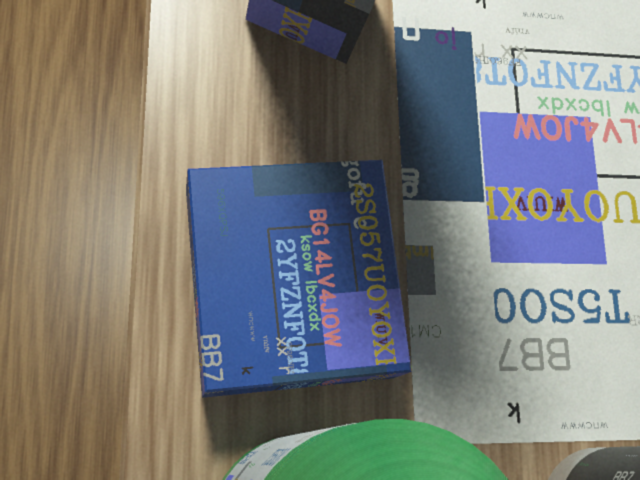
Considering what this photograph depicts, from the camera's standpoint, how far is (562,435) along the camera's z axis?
1.066 ft

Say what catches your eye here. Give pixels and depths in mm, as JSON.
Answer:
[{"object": "box", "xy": [294, 276], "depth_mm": 295}]

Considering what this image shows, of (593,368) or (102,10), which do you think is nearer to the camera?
(593,368)

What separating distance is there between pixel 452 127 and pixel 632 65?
0.305 ft

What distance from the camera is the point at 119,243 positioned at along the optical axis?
103.8cm

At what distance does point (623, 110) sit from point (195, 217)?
0.649 feet

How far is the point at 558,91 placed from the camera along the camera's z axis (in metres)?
0.364

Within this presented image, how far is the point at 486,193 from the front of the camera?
0.345 metres

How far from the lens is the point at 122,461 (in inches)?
11.63

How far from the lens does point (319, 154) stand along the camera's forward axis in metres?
0.337

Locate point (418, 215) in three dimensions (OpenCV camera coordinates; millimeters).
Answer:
(40, -10, 337)

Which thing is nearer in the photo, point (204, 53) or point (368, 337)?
point (368, 337)

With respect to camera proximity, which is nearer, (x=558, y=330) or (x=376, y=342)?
(x=376, y=342)

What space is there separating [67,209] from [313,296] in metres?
0.807

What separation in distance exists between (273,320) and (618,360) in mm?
146

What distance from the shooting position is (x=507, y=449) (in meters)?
0.320

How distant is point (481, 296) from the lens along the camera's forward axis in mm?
333

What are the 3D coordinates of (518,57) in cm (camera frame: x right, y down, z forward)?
(8.7, -8.0, 36.4)
